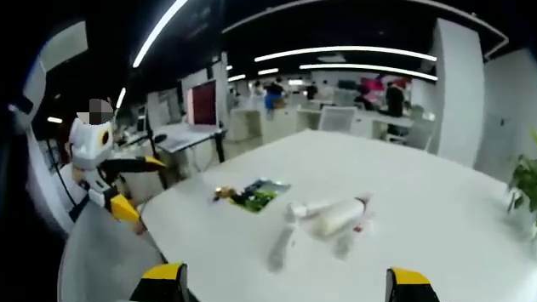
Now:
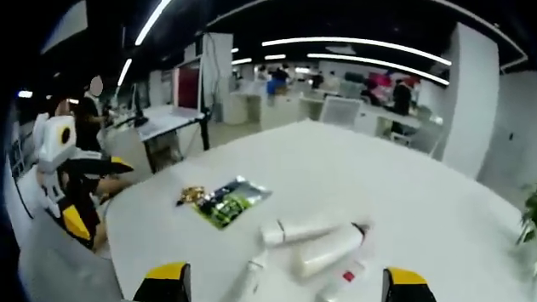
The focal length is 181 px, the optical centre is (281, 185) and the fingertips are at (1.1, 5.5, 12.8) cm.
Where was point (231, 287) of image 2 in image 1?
[274, 247]
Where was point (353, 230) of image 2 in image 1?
[357, 202]
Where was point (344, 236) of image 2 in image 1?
[351, 205]
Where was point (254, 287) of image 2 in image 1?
[292, 242]
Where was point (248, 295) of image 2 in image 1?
[289, 248]
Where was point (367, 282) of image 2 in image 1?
[372, 236]
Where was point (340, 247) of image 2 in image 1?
[349, 212]
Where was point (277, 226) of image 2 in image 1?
[302, 205]
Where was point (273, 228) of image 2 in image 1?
[299, 205]
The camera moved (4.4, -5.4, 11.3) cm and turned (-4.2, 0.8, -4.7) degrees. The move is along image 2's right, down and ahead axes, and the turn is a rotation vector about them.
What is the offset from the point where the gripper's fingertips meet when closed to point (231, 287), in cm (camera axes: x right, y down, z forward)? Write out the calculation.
Same point in image 1: (274, 247)
Lens distortion: too large to triangulate
Depth by eye ≈ 22.4 cm
Right of the camera ≈ -7.2 cm
Down from the camera ≈ 14.8 cm
From the fingertips = (right, down, depth) − fingertips = (-7.2, 14.8, 22.4) − (1.1, 5.5, 12.8) = (-8.3, 9.3, 9.6) cm
Would closing now pinch that exact spot? no
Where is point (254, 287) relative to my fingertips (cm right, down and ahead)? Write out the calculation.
Same point in image 1: (292, 242)
Lens distortion: too large to triangulate
Depth by eye ≈ 21.3 cm
Right of the camera ≈ -3.7 cm
Down from the camera ≈ 13.7 cm
From the fingertips = (right, down, depth) − fingertips = (-3.7, 13.7, 21.3) − (1.1, 5.5, 12.8) = (-4.8, 8.2, 8.5) cm
Would closing now pinch that exact spot? no
